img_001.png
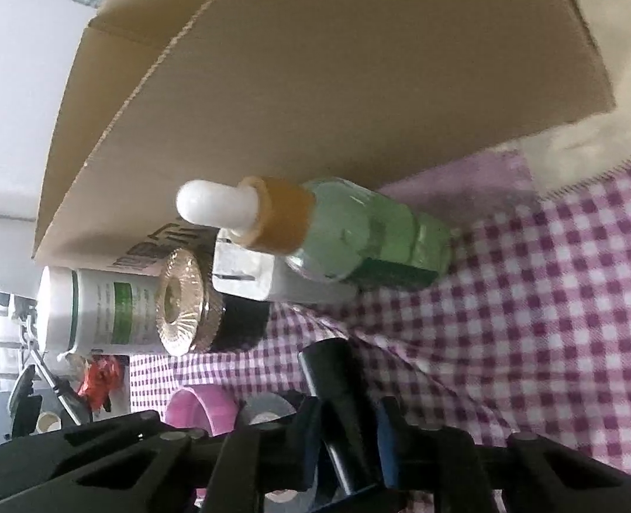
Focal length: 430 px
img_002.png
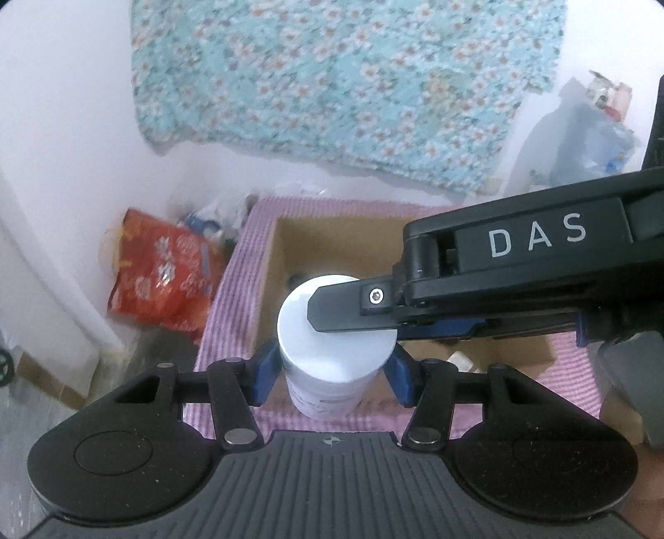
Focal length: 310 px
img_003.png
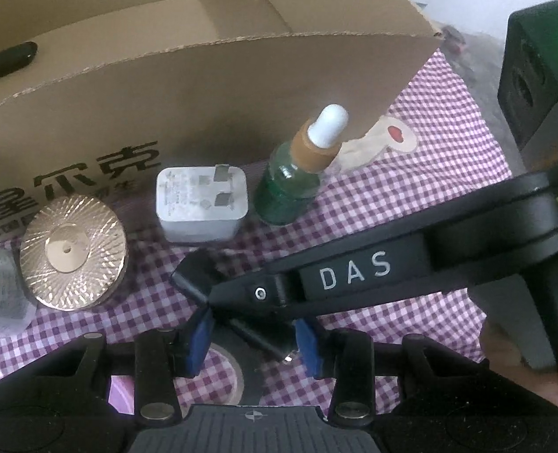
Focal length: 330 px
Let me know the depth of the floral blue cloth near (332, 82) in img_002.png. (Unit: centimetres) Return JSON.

{"value_cm": 76.1}

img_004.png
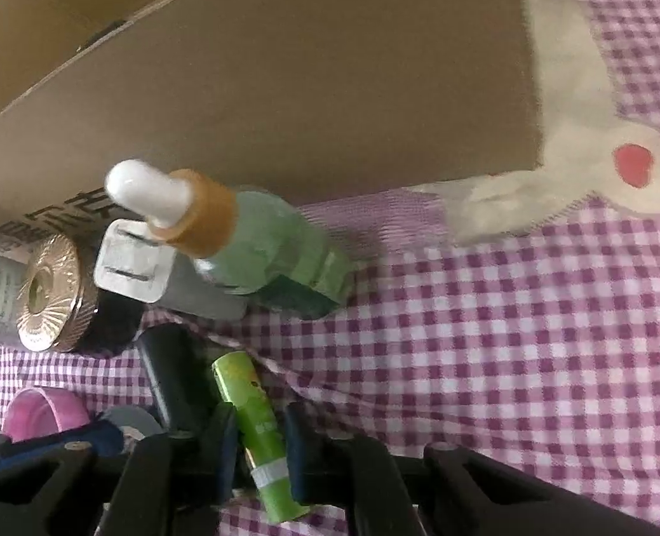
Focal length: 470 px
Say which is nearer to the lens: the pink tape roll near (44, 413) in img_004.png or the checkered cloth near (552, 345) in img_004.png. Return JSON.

{"value": "checkered cloth"}

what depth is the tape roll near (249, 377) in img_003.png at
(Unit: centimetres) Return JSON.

{"value_cm": 17.1}

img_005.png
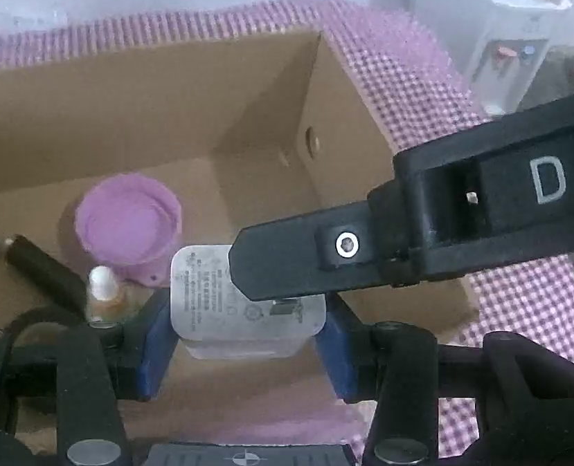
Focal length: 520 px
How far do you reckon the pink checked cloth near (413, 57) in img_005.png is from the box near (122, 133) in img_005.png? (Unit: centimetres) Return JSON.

{"value_cm": 29.6}

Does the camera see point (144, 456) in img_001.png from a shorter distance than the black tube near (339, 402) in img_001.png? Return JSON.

{"value": true}

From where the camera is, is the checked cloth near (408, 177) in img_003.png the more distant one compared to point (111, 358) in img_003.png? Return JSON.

{"value": true}

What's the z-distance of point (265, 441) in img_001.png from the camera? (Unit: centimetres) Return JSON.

{"value_cm": 9.1}

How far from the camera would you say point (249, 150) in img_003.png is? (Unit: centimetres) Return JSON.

{"value_cm": 19.8}

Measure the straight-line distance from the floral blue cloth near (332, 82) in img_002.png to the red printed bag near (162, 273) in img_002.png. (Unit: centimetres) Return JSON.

{"value_cm": 68.8}

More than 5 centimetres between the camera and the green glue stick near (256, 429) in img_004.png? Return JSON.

{"value": true}

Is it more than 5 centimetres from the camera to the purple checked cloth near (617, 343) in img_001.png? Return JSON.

{"value": true}

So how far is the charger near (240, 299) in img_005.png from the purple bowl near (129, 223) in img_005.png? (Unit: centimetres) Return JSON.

{"value_cm": 23.0}

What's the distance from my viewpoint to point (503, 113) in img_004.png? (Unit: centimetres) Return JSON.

{"value_cm": 12.9}

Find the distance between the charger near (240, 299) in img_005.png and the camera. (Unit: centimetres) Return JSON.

{"value_cm": 12.5}

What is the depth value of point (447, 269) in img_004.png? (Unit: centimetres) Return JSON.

{"value_cm": 16.1}

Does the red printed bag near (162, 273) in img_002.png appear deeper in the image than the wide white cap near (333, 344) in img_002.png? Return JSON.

{"value": true}

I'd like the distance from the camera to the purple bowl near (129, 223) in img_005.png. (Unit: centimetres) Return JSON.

{"value_cm": 33.5}

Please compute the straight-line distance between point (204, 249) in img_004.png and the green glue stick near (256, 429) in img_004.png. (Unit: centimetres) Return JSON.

{"value_cm": 5.4}

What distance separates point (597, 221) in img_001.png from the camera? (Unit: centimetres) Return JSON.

{"value_cm": 12.0}

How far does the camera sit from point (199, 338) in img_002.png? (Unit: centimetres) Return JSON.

{"value_cm": 82.8}

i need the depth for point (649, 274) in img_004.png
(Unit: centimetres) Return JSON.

{"value_cm": 12.8}

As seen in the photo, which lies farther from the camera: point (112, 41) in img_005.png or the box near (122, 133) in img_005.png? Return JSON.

{"value": "point (112, 41) in img_005.png"}

